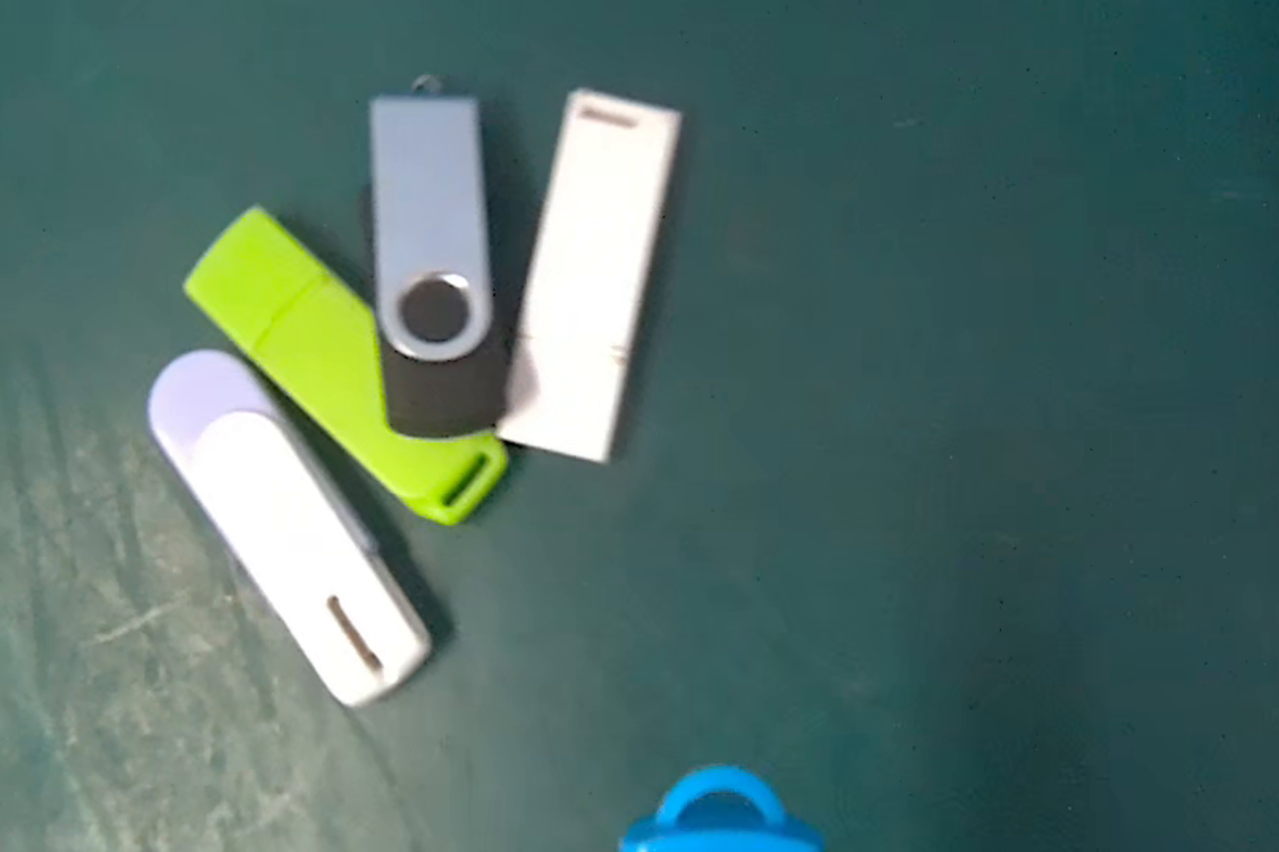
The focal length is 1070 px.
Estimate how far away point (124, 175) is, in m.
0.181
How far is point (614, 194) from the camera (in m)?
0.176
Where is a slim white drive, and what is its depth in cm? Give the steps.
Location: (619, 143)
Endpoints: (551, 450), (624, 100)
Span in pixels = √((624 − 551)² + (450 − 100)²) = 358 px
Real span ≈ 5.7 cm
Depth = focal length × real span ÷ span in pixels = 1070 × 5.7 ÷ 358 = 17.0 cm
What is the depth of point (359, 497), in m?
0.177
